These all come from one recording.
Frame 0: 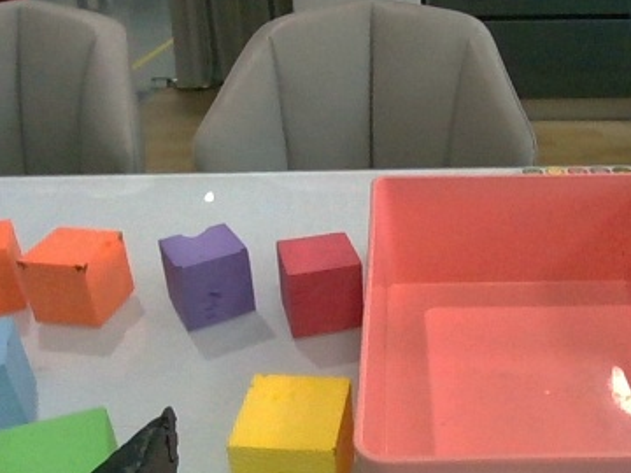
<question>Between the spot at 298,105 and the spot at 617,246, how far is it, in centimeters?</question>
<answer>59</answer>
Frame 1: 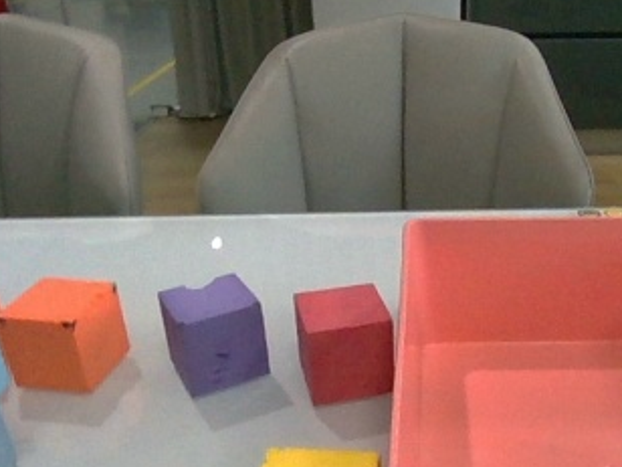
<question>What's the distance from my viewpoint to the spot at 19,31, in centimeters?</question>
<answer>112</answer>
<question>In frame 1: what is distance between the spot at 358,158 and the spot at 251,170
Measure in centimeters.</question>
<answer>15</answer>
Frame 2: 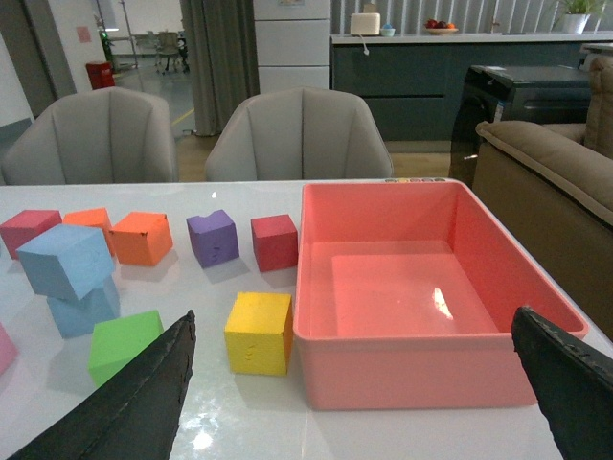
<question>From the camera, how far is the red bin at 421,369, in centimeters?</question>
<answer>33</answer>
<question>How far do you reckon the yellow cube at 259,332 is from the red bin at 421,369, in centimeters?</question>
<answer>16</answer>
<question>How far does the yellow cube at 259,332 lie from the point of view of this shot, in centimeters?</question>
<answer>38</answer>
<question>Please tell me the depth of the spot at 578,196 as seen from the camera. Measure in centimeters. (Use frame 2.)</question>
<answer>106</answer>
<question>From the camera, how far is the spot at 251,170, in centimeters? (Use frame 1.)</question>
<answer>104</answer>
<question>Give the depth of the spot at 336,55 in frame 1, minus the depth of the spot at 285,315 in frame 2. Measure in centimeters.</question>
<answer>66</answer>
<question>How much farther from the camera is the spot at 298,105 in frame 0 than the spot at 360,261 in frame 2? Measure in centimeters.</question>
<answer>48</answer>
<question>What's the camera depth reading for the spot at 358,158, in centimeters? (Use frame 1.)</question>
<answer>110</answer>
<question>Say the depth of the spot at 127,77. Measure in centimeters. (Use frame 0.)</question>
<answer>107</answer>
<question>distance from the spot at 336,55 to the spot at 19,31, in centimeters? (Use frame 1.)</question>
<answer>41</answer>
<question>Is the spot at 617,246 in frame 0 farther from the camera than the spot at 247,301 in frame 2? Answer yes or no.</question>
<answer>yes</answer>
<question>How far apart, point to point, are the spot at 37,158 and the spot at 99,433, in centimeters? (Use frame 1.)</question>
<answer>67</answer>
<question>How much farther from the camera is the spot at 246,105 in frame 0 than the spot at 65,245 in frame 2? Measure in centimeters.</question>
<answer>63</answer>
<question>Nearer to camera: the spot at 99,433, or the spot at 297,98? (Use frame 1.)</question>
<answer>spot at 99,433</answer>
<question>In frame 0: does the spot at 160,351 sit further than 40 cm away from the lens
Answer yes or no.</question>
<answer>yes</answer>
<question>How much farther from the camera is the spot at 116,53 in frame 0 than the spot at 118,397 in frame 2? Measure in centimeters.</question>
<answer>99</answer>
